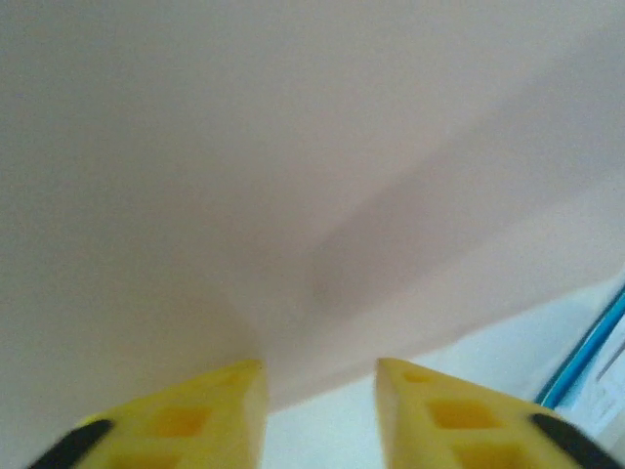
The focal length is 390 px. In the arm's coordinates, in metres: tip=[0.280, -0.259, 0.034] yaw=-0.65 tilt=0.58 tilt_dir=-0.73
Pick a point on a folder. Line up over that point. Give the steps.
Folder: at (244, 176)
Spot straight below the gripper: (286, 337)
Error right in the image ≈ -0.006 m
Error up in the image ≈ 0.048 m
Image right, in the arm's axes = (cos(yaw), sin(yaw)) = (cos(-0.65), sin(-0.65)) = (0.796, -0.605)
Image up, in the arm's axes = (-sin(yaw), cos(yaw)) = (0.605, 0.796)
Move = error right × image right + error up × image up = -0.006 × (0.796, -0.605) + 0.048 × (0.605, 0.796) = (0.024, 0.042) m
New position = tip + move = (0.280, -0.259) + (0.024, 0.042) = (0.304, -0.217) m
Distance to move = √(0.024² + 0.042²) = 0.048 m
Lined up before moving (within 0.02 m)? 0.048 ≥ 0.02, so no
